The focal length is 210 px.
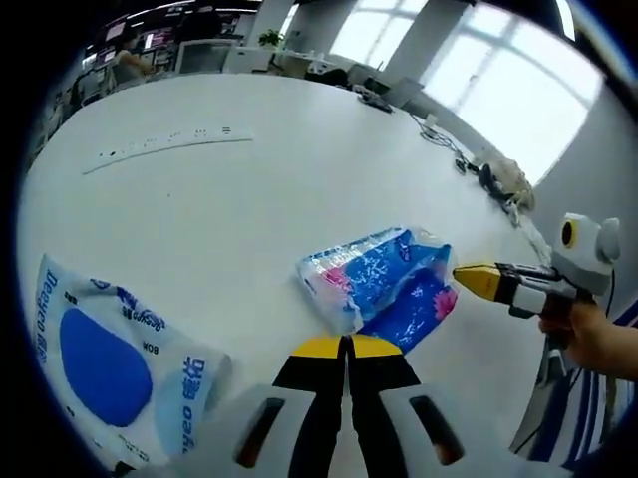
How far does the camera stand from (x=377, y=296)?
151mm

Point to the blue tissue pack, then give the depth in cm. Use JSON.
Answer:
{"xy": [383, 280], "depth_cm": 16.1}

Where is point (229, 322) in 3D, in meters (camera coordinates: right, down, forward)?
(-0.075, 0.053, 0.124)

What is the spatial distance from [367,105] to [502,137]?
5.614ft

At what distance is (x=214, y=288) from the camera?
0.133 meters

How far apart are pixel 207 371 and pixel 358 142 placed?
420mm

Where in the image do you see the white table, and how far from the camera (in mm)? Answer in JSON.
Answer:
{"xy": [250, 199], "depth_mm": 195}

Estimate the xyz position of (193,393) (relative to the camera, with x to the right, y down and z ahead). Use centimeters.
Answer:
(-8.3, 8.5, 7.5)

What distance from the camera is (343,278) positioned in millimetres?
153

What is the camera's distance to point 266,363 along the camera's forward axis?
11.8cm

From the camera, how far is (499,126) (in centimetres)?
137.1

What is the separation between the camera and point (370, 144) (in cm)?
40.0

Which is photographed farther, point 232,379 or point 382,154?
point 382,154

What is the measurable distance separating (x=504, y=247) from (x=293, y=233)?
50.3cm

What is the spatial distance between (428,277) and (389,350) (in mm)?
108

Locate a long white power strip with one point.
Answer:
[163,142]

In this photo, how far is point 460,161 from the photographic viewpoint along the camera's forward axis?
684 millimetres

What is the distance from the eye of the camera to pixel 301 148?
289 mm

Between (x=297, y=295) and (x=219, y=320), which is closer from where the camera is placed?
(x=219, y=320)

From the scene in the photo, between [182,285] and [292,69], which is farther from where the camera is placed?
[292,69]
